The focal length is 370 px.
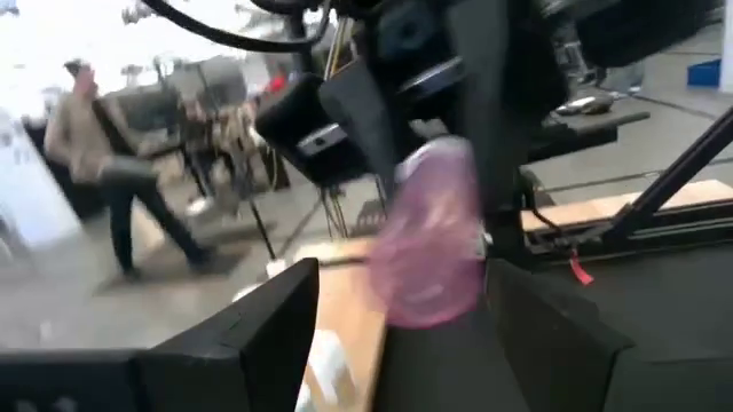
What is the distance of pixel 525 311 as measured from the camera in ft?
0.27

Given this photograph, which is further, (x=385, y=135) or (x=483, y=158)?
(x=385, y=135)

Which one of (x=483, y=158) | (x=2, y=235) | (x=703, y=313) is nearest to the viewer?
(x=483, y=158)

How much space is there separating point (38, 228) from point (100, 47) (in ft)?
7.77

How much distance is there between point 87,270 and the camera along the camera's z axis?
12.067ft

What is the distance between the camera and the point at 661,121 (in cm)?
324.1

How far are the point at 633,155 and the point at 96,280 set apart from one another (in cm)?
468.4

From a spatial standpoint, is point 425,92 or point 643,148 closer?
point 425,92

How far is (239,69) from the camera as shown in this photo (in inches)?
147.94

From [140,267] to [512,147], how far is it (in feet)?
13.01

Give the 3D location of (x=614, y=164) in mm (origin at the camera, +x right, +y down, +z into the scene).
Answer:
(1851, -342, 2781)

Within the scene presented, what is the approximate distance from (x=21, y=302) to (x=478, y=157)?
4.62 metres

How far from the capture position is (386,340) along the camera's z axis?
46.9cm

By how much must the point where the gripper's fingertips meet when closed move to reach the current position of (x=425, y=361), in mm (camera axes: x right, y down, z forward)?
(53, 154, 311)

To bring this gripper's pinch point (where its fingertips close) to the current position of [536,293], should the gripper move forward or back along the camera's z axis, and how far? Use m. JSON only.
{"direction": "back", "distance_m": 0.029}

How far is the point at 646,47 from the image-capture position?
0.14 m

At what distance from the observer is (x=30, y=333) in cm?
271.0

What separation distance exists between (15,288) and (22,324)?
1163mm

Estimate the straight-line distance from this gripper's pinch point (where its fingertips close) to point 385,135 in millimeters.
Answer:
64

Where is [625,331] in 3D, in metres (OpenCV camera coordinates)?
(0.045, 0.021, 0.064)

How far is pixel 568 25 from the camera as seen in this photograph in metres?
0.14

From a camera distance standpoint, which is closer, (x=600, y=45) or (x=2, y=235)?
(x=600, y=45)

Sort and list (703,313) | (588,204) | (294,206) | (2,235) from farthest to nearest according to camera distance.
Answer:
(2,235) → (294,206) → (588,204) → (703,313)

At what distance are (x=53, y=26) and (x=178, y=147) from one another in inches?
70.26

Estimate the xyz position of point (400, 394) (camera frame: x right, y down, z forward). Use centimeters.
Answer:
(3.2, 19.4, 38.8)

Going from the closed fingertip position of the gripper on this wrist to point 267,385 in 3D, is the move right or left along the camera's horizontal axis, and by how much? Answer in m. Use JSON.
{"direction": "left", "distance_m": 0.029}

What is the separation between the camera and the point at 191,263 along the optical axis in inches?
124.01
